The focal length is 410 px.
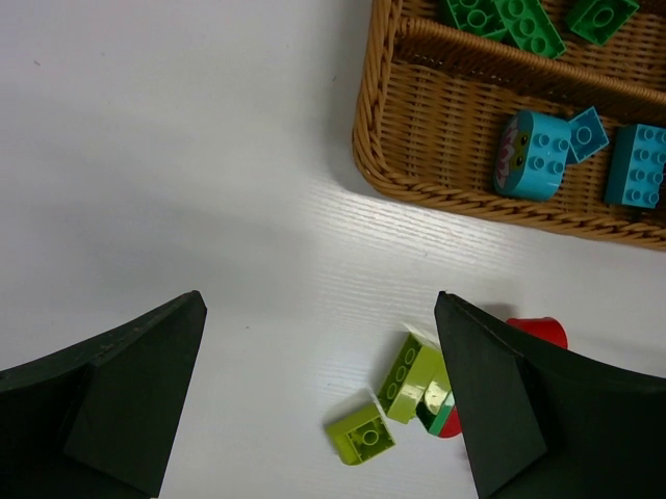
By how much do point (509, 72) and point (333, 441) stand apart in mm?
308

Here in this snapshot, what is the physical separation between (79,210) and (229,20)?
0.171 meters

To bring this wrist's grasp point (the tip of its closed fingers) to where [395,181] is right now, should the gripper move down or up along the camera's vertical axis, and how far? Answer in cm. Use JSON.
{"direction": "up", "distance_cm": 6.2}

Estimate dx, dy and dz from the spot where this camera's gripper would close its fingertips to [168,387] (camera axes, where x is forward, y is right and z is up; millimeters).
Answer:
(-31, -42, -21)

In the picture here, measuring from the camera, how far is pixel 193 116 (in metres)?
0.289

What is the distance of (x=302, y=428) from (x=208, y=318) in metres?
0.121

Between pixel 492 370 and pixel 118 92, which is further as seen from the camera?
pixel 118 92

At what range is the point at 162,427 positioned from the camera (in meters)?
0.115

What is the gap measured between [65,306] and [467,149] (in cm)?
32.4

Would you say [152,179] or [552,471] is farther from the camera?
[152,179]

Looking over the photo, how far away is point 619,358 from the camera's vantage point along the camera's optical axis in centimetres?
37.6

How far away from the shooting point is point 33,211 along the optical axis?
281 mm

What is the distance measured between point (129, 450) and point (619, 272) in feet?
1.327

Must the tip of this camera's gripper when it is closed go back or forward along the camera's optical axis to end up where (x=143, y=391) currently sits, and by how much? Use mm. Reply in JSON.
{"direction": "back", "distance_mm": 46}

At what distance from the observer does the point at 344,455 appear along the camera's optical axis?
0.324 metres

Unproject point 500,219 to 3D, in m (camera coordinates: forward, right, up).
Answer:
(0.273, 0.109, 0.020)

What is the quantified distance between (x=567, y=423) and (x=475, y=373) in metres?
0.043

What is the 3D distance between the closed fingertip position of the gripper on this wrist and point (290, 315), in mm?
177

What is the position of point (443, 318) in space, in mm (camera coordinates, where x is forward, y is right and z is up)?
(140, 37, -24)

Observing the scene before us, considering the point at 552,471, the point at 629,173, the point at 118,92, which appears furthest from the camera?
the point at 629,173

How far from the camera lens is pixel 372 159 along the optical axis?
250 millimetres

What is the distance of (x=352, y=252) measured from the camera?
0.321 meters

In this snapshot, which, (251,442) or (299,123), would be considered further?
(251,442)

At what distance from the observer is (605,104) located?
30.5cm

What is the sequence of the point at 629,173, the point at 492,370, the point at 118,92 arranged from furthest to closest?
the point at 629,173 > the point at 118,92 > the point at 492,370

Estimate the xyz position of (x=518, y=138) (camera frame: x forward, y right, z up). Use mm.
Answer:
(296, 133, 81)

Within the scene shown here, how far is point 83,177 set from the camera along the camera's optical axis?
0.929 feet
